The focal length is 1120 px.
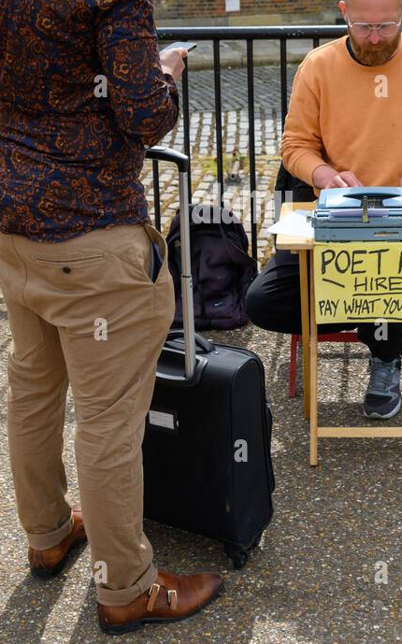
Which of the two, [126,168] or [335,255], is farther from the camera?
[335,255]

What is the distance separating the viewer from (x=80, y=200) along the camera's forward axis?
9.38 feet

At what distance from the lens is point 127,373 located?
2994 millimetres

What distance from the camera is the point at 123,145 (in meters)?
2.90

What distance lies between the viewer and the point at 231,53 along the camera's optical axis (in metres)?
21.6

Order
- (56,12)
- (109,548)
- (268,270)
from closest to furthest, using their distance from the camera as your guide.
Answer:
(56,12) → (109,548) → (268,270)

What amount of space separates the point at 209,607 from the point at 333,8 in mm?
21245

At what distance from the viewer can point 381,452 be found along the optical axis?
4318mm

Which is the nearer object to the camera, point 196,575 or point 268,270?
point 196,575

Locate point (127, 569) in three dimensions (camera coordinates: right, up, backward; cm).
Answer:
(-20, -69, -319)

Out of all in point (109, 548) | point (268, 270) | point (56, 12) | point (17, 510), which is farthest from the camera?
point (268, 270)

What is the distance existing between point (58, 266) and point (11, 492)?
57.9 inches

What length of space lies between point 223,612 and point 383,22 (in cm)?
228

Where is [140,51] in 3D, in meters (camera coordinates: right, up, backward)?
(-0.14, 0.64, -2.66)

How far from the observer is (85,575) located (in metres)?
3.57

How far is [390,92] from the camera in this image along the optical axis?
442cm

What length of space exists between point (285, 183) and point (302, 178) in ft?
1.55

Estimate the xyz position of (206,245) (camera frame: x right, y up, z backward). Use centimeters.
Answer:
(3, 38, -554)

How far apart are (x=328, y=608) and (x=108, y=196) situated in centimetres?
138

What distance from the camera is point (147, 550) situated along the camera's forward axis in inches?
128

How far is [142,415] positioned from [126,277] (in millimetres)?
407

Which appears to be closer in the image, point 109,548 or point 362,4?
point 109,548

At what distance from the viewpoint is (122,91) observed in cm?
268
